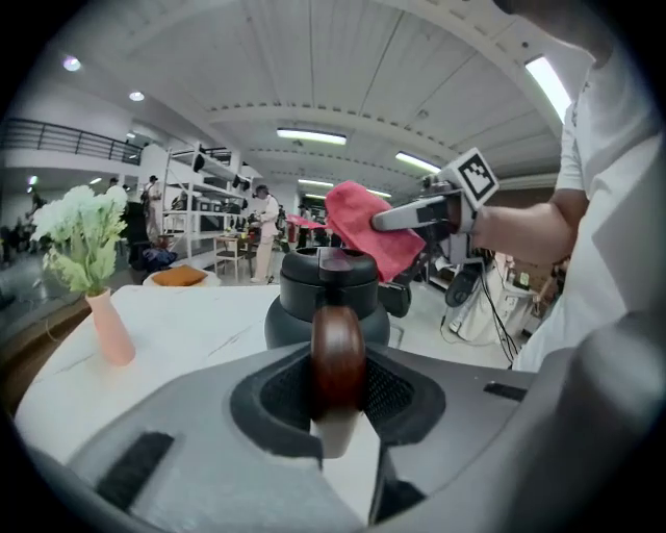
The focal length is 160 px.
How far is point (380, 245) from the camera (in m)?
0.213
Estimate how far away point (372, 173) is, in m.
4.412
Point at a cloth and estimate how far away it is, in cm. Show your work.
Location: (352, 206)
Endpoints: (333, 188), (408, 266)
Size in pixels = √((408 - 333)² + (266 - 188)²) = 108 px
Actual size ≈ 15.4 cm
Depth = focal length · actual size / size in pixels = 160 · 15.4 / 108 = 22.8 cm
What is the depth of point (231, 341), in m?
0.272
